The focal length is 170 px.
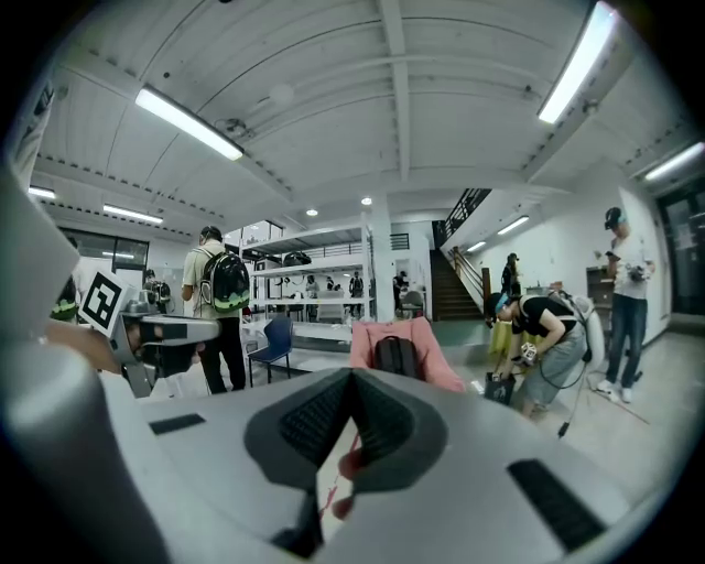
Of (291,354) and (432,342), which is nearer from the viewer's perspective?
(432,342)

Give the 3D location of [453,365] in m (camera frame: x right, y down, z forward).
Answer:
(1.451, 1.183, 2.043)

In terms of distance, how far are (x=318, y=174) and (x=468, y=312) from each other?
175.63 inches

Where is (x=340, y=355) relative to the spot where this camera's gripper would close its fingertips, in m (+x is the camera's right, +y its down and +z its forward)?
(-0.168, 1.027, 2.263)

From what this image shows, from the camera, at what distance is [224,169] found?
5.642ft

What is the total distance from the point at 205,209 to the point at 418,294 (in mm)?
4802

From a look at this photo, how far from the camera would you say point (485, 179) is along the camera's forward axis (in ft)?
6.137

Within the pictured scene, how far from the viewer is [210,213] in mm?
2779

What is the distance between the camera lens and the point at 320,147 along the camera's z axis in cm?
170.7

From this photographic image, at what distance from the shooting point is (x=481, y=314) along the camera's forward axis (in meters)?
3.549

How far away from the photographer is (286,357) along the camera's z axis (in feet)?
6.105

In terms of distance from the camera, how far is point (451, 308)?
3.877m

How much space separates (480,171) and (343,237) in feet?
7.784

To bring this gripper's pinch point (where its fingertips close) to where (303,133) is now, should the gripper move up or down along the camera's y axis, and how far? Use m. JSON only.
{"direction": "up", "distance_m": 1.739}

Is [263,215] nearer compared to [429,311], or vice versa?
[263,215]

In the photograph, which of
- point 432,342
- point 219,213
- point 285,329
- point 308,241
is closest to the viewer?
point 432,342

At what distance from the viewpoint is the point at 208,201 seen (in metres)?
2.348

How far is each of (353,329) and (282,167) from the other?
236.0 cm

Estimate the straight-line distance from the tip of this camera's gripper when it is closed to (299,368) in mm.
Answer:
2183

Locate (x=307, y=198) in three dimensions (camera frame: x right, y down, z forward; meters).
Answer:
(-0.759, -1.435, 2.596)

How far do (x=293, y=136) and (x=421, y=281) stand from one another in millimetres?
4064

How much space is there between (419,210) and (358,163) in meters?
6.608

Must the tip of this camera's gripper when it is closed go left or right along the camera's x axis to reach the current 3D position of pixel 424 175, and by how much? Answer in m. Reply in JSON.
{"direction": "right", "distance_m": 1.074}

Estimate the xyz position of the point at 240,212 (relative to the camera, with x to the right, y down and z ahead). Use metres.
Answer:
(-2.387, -1.521, 3.001)

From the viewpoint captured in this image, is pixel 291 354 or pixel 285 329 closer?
pixel 285 329

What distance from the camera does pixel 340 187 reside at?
95.91 inches

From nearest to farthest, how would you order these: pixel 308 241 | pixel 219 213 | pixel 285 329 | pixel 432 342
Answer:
pixel 432 342
pixel 285 329
pixel 308 241
pixel 219 213
